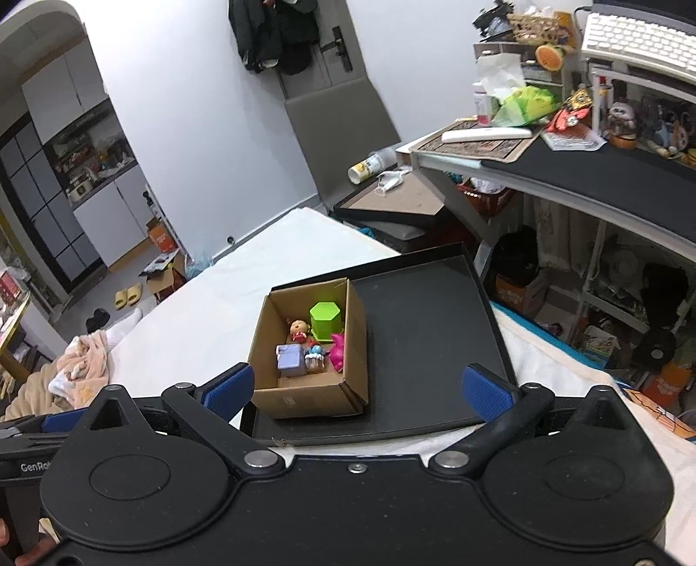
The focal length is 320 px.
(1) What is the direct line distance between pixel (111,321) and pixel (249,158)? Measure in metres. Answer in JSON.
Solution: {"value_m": 1.396}
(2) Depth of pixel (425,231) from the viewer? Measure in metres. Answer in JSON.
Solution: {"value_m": 0.749}
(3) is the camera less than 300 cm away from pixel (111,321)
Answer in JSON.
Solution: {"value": true}
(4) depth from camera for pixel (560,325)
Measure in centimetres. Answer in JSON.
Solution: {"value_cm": 90.2}
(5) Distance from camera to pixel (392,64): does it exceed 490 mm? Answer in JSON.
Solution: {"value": true}
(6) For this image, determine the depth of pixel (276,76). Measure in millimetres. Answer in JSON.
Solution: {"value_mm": 1467}
